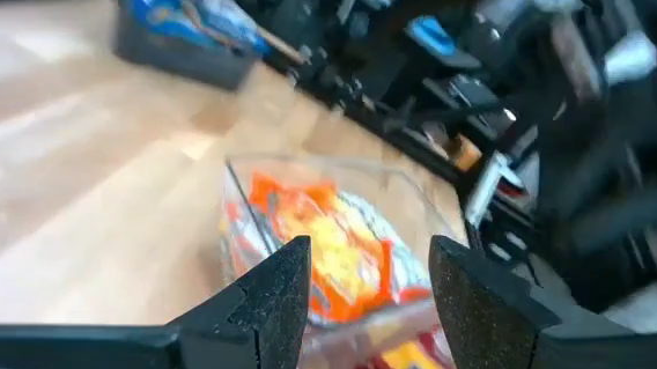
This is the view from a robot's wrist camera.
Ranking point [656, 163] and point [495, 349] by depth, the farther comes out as point [656, 163].
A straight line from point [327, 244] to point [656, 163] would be twenty-one centimetres long.
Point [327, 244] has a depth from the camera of twenty-eight centimetres.
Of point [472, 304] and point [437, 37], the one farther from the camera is point [437, 37].
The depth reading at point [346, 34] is sixty-six centimetres.
